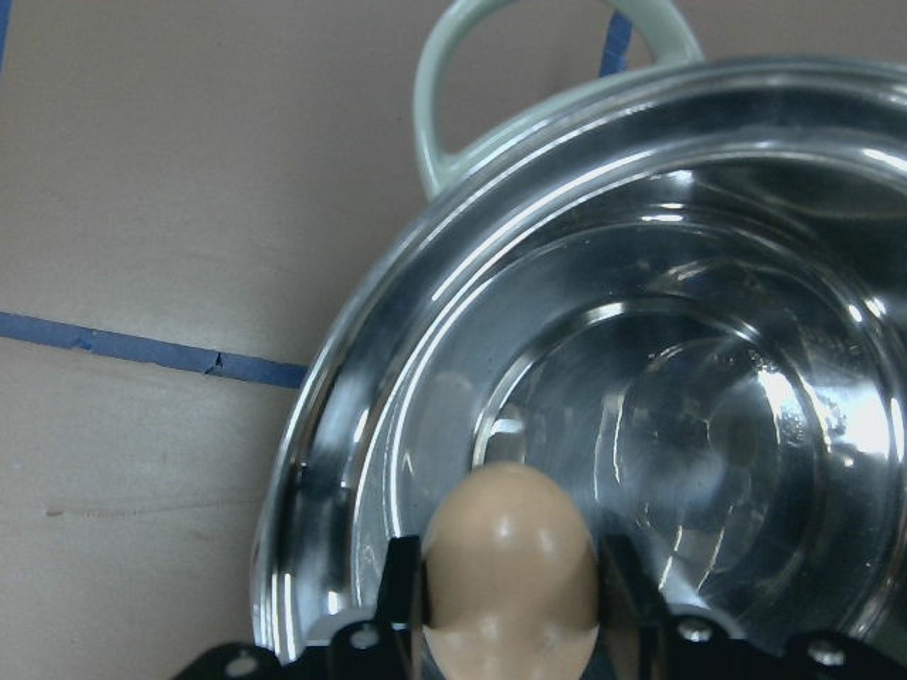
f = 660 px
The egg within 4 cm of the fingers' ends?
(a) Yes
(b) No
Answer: a
